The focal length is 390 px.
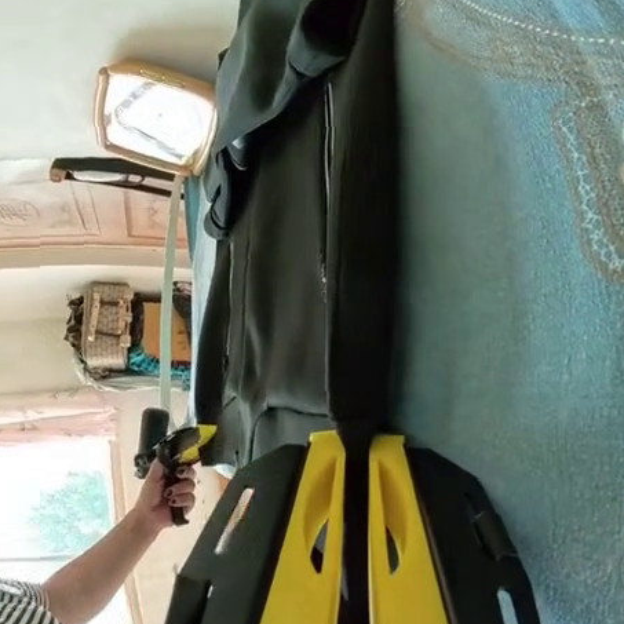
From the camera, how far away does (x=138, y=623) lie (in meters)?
2.525

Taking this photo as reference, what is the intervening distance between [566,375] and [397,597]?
3.23 inches

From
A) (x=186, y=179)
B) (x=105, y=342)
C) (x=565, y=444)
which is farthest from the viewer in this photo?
(x=105, y=342)

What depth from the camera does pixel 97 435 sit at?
2.842m

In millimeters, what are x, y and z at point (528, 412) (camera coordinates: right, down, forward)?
(69, 28, 108)

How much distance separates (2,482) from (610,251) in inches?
164.44

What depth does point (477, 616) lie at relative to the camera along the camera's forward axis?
0.165 ft

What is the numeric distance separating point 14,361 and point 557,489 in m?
3.816

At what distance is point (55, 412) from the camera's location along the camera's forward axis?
2799 mm

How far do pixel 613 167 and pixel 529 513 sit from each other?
0.112 m

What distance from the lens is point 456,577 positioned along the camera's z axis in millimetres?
60

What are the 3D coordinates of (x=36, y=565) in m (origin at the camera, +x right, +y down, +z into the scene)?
(-2.732, 2.103, 2.592)

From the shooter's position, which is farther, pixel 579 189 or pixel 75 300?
pixel 75 300

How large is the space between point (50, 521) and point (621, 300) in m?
4.088

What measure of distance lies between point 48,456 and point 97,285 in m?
1.707

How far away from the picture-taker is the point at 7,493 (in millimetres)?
2685

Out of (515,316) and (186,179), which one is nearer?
(515,316)

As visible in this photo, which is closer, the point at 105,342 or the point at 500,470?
the point at 500,470

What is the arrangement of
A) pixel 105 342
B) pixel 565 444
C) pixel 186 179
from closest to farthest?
pixel 565 444, pixel 186 179, pixel 105 342

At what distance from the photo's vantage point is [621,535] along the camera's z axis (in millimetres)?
68

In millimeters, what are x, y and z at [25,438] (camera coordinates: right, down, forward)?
(-2424, 842, 2636)

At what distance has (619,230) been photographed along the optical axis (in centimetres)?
9.2

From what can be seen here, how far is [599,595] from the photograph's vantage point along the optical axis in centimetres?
6.5
